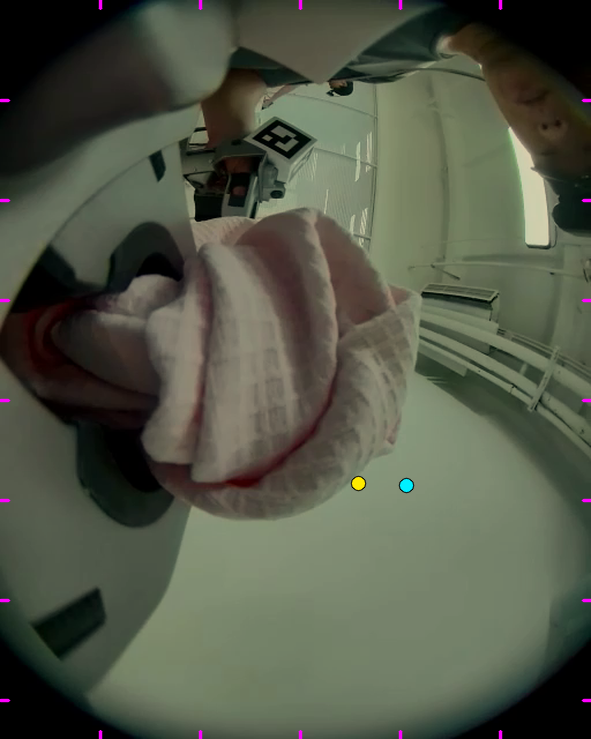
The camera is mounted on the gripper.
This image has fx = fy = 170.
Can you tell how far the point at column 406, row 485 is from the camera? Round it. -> 46 cm.
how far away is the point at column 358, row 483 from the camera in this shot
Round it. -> 48 cm.
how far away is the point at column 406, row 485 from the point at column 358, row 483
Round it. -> 18 cm.
